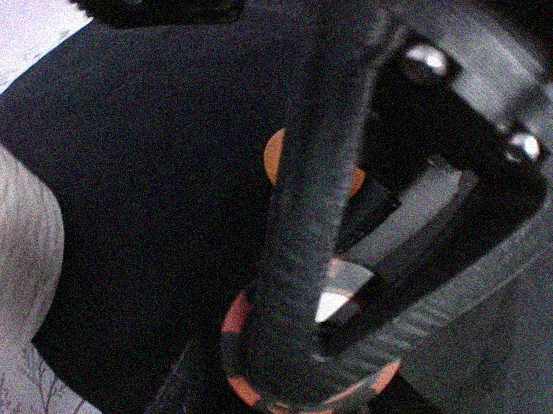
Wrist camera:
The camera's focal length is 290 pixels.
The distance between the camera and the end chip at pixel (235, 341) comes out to 5.4 cm.
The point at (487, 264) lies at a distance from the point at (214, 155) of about 12.2 cm.
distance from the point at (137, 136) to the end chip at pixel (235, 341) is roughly 12.9 cm
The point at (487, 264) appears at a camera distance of 3.9 cm.
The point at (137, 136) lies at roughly 14.4 cm from the camera.
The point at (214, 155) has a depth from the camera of 13.8 cm.
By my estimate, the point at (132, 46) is 19.3 cm from the camera.
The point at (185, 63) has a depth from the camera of 17.7 cm.
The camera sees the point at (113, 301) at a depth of 10.2 cm.
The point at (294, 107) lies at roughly 3.7 cm from the camera.
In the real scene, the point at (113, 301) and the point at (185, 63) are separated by 15.4 cm, point to point.
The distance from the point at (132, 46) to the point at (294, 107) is 22.4 cm.
